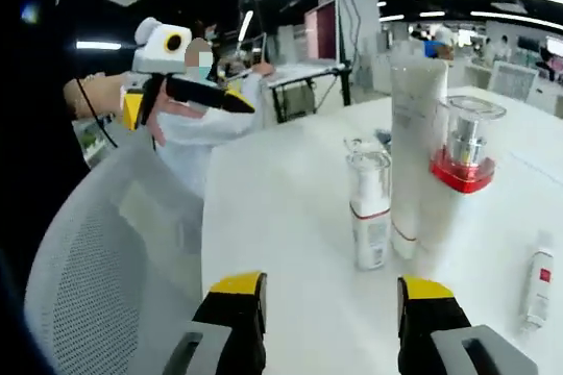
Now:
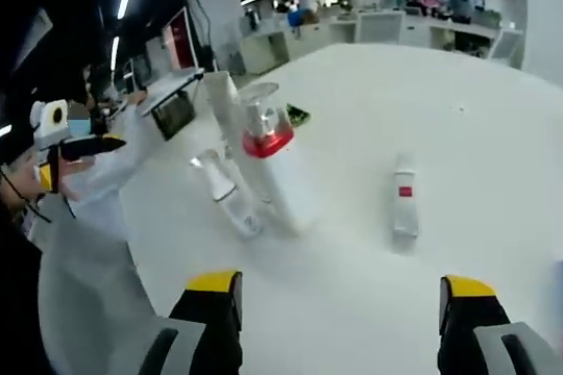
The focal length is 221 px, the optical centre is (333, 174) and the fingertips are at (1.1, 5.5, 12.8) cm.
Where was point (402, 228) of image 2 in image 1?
[534, 316]
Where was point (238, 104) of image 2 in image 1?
[448, 110]
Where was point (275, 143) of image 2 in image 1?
[477, 180]
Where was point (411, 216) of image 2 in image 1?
[544, 304]
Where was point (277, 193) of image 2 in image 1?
[443, 234]
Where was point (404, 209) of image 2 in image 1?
[539, 295]
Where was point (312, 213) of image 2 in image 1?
[454, 269]
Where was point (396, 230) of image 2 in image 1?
[527, 316]
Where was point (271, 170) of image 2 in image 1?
[460, 209]
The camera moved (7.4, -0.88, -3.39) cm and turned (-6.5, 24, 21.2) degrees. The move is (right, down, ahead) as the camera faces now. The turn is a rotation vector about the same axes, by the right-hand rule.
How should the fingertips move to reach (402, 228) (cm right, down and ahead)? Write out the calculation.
Same point in image 1: (534, 316)
Lens distortion: too large to triangulate
Depth ~ 20.6 cm
Right of the camera ~ 6.8 cm
Down from the camera ~ 5.3 cm
From the fingertips = (right, down, depth) - fingertips = (6.8, 5.3, 20.6) - (1.1, 5.5, 12.8) = (5.7, -0.2, 7.8) cm
Between the fingers? no
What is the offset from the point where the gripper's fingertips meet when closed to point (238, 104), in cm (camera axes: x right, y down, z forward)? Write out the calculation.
Same point in image 1: (448, 110)
Lens distortion: too large to triangulate
Depth ~ 16.0 cm
Right of the camera ~ -7.7 cm
Down from the camera ~ -5.7 cm
From the fingertips = (right, down, depth) - fingertips = (-7.7, -5.7, 16.0) - (1.1, 5.5, 12.8) = (-8.8, -11.2, 3.2) cm
Between the fingers? no
